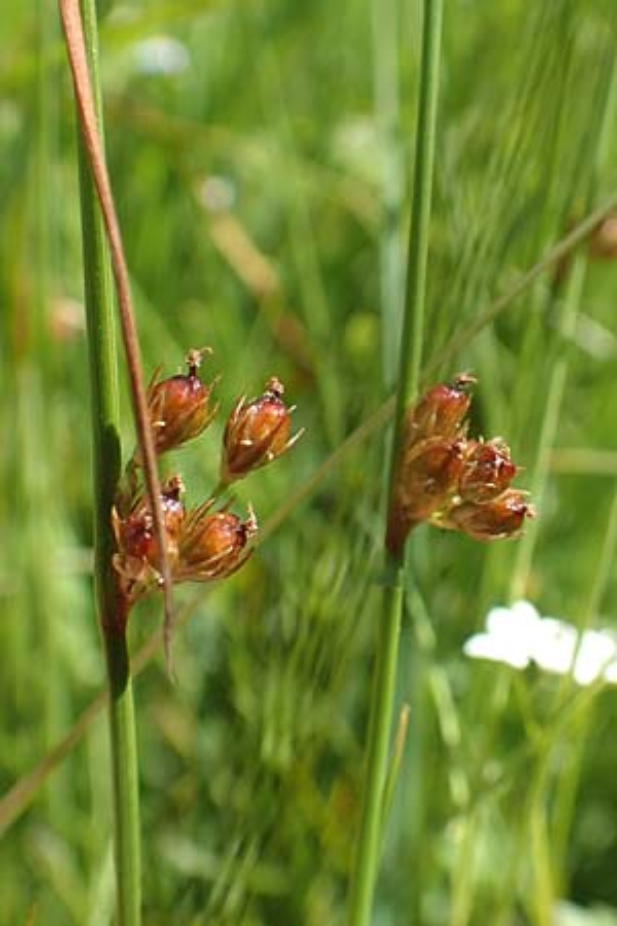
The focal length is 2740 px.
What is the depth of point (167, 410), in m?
0.102
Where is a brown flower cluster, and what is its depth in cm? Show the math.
Position in the image: (210, 521)
Edge pixels: (128, 610), (272, 377)
Span in the image = sqrt((272 - 128)^2 + (610 - 377)^2) = 274 px
Physical span ≈ 1.0 cm
Distance = focal length * physical span / span in the image = 2740 * 1.0 / 274 = 10.0 cm
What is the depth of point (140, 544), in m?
0.097
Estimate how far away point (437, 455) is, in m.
0.105
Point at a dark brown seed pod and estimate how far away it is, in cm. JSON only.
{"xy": [256, 433], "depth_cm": 10.4}
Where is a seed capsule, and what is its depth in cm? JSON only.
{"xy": [144, 540], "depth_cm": 9.7}
